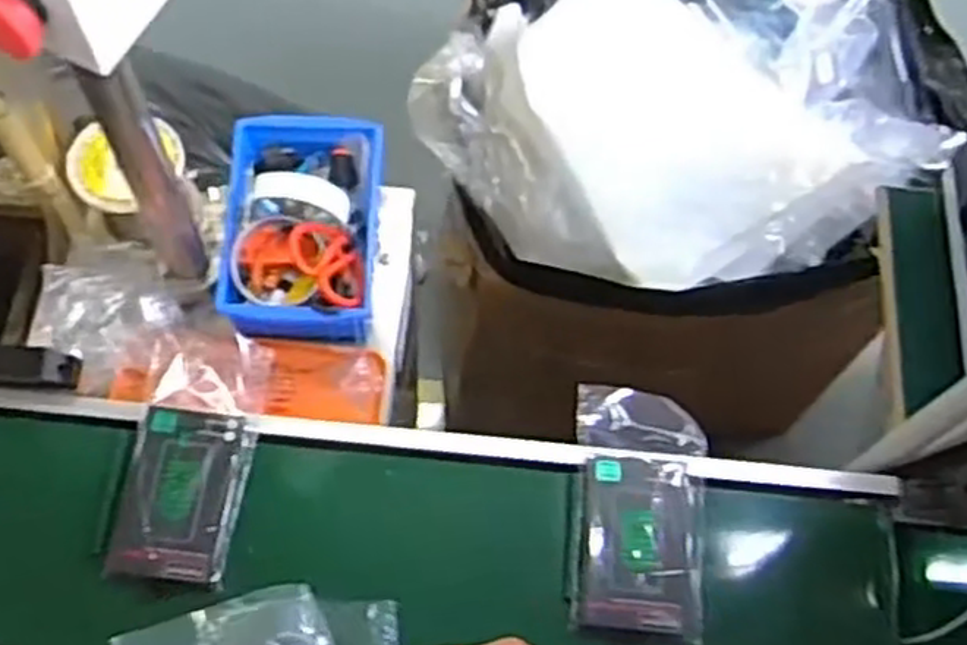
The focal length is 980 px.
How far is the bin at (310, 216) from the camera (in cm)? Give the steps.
Edges: (299, 115), (299, 341)
Physical size ≈ 20.7 cm
Size in pixels = 341 - 115 = 226 px
Distance = focal length · physical size / size in pixels = 980 · 20.7 / 226 = 89.8 cm
